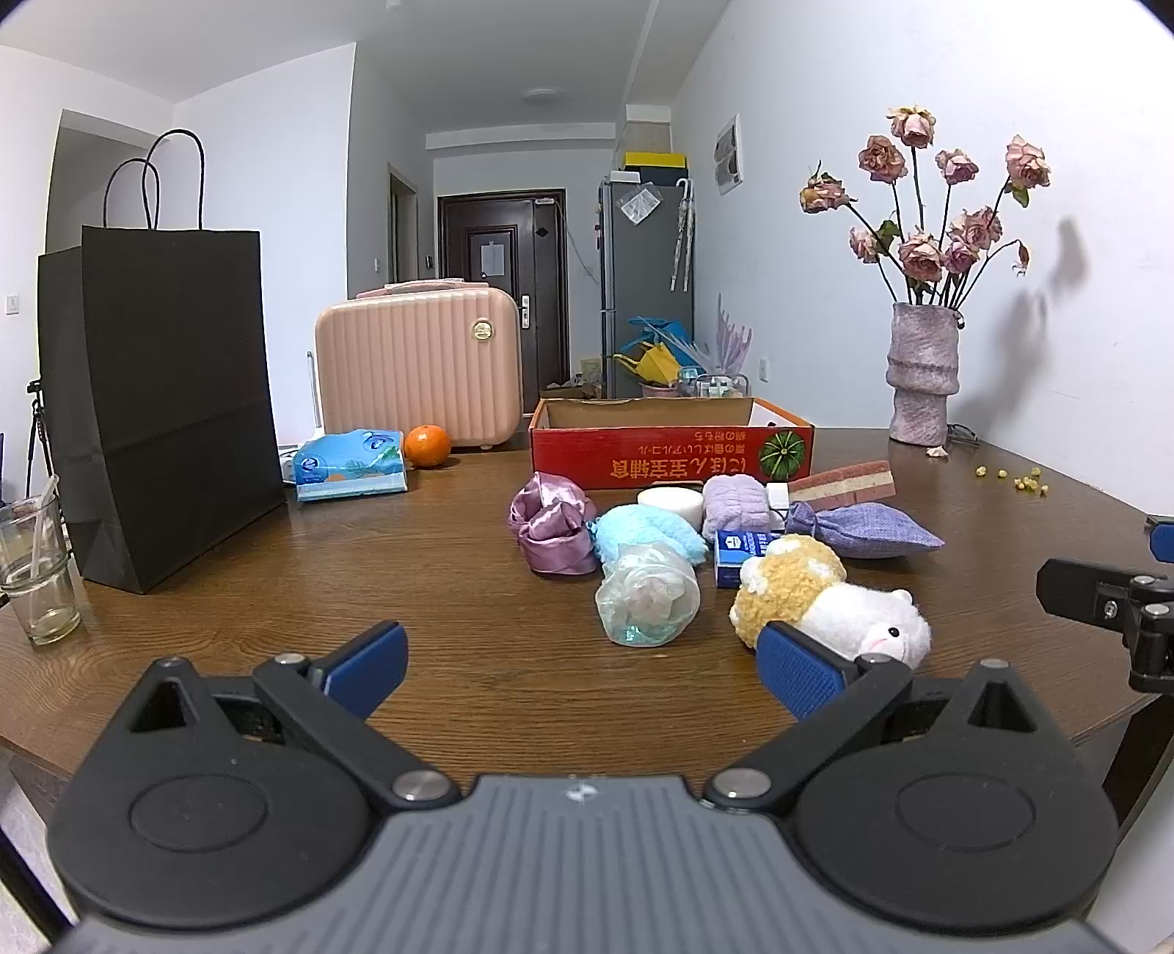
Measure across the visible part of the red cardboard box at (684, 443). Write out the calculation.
True size ≈ 32.4 cm
Edge pixels: (530, 445), (813, 442)
Size in pixels = √((813 - 530)² + (445 - 442)²) = 283 px
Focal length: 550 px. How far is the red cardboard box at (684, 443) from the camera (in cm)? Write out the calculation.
Distance from the camera = focal length × true size / size in pixels = 550 × 32.4 / 283 = 63.0 cm
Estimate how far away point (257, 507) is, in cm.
53.7
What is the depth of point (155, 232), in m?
0.344
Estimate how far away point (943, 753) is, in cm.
5.6
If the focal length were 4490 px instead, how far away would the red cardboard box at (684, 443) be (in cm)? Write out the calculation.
Distance from the camera = focal length × true size / size in pixels = 4490 × 32.4 / 283 = 514.0 cm
